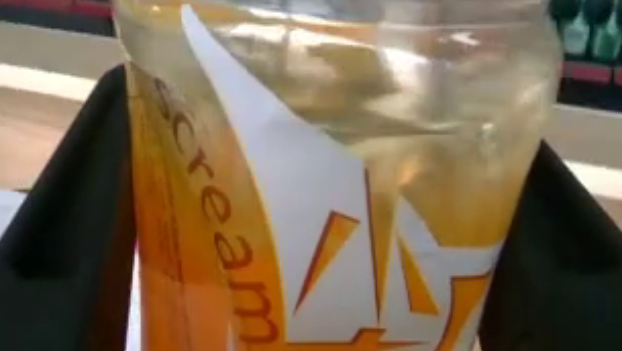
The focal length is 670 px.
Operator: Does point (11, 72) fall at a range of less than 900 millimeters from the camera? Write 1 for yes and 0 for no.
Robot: 1
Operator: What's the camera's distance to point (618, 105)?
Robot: Depth: 173.7 centimeters.
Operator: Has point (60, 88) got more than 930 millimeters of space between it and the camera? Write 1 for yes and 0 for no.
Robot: 0
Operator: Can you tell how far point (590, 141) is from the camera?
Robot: About 47.2 centimeters from the camera.
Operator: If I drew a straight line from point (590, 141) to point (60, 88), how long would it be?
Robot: Around 37.9 centimeters.
